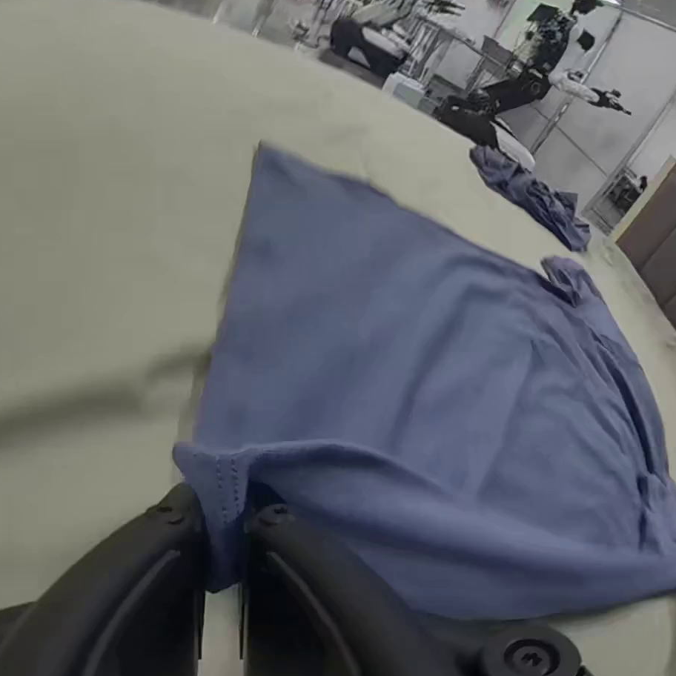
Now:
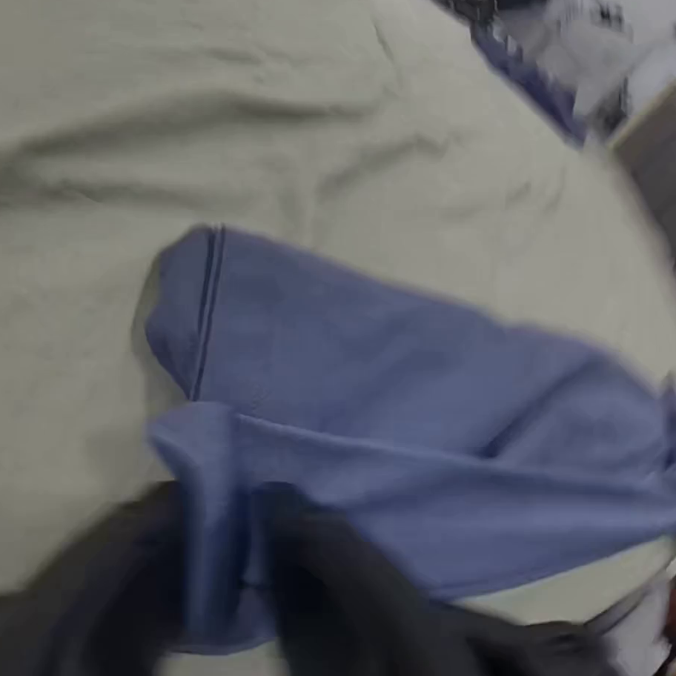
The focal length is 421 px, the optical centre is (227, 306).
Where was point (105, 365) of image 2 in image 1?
hidden
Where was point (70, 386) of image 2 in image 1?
hidden
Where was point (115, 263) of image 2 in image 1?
[69, 518]
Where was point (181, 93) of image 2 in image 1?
[141, 324]
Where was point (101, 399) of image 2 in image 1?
hidden
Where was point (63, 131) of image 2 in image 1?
[28, 381]
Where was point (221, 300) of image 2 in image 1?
hidden
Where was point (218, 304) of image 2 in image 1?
hidden
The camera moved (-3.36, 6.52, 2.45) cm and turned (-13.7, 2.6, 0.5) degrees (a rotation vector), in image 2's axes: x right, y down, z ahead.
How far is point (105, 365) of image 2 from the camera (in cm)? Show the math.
Match in image 1: hidden, so can't triangulate
Depth ~ 12.5 cm
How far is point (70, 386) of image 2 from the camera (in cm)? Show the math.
Match in image 1: hidden, so can't triangulate
Depth ~ 11.8 cm
